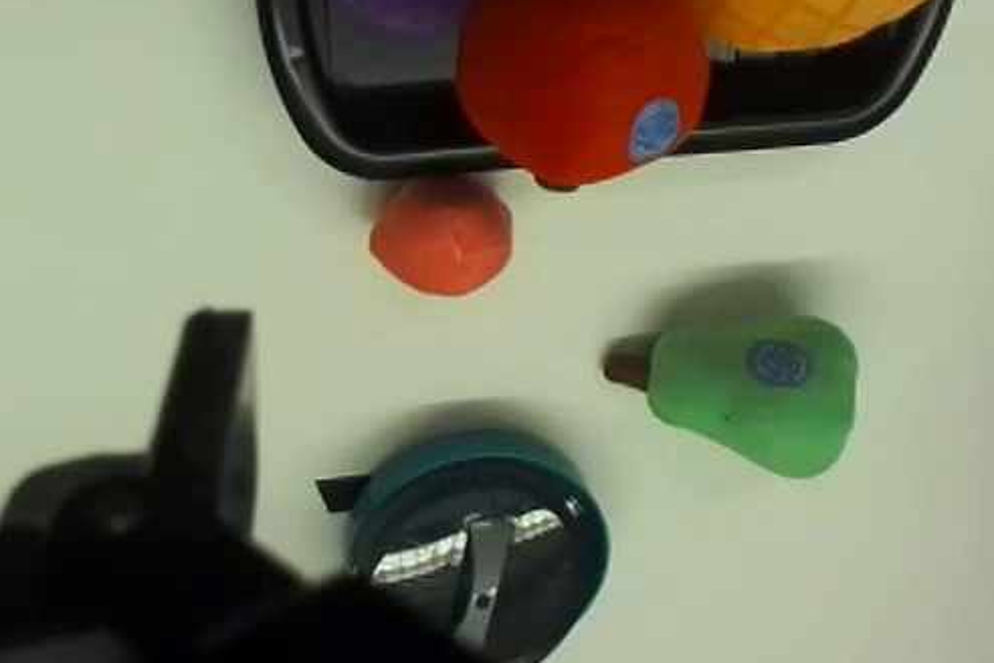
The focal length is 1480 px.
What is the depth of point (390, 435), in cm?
63.4
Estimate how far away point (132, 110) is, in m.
0.556
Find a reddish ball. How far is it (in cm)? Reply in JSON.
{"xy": [582, 75], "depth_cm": 45.1}
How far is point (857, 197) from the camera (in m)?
0.609
